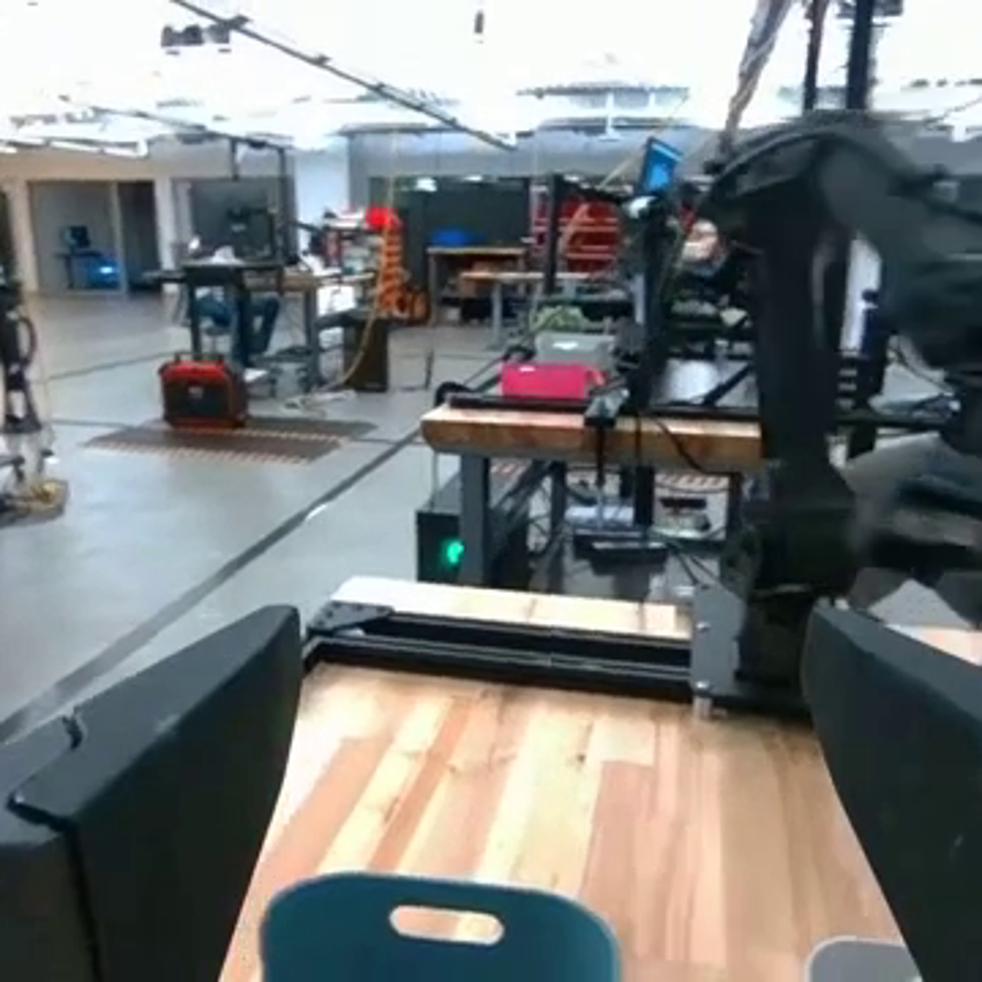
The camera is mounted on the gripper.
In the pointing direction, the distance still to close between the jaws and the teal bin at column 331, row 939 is 0.192 metres.
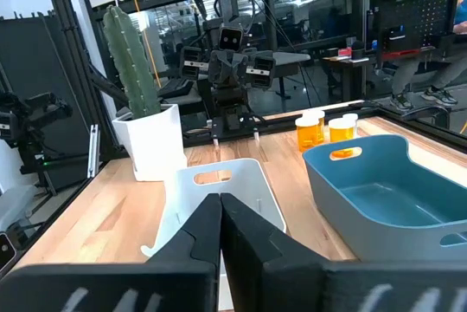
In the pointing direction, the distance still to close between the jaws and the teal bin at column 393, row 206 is 0.227 metres.
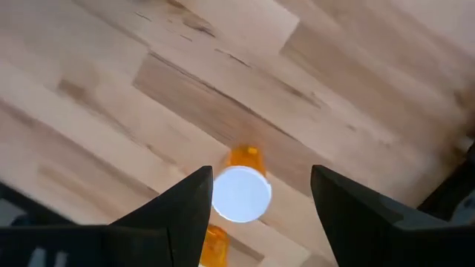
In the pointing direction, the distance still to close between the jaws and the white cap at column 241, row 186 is 0.059 metres.
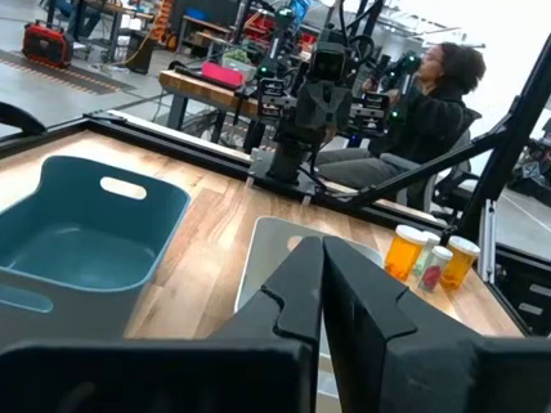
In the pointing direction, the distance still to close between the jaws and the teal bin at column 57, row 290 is 0.119 metres.
